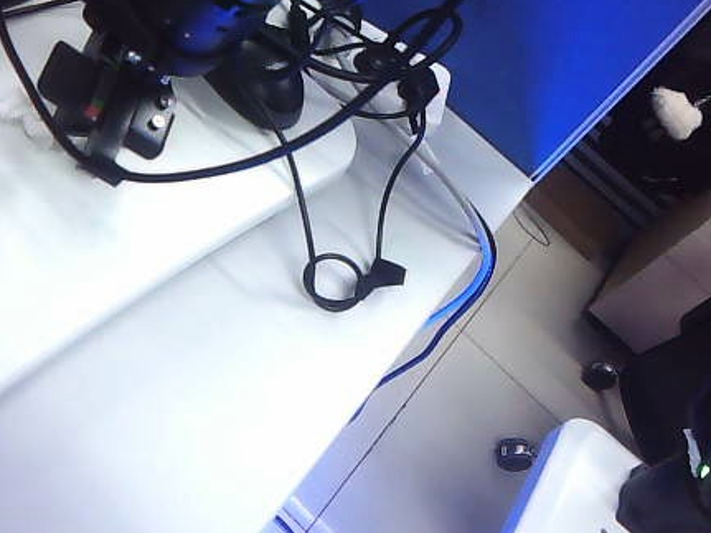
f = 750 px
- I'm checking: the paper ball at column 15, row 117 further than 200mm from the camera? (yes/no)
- Yes.
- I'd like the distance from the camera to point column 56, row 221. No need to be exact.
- It's about 39cm away.
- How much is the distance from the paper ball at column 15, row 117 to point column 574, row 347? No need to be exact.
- I get 155cm.
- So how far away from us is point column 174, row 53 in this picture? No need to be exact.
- It's about 32cm away.
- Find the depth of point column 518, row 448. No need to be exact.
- Roughly 147cm.
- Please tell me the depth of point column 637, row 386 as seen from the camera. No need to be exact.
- Close to 138cm.
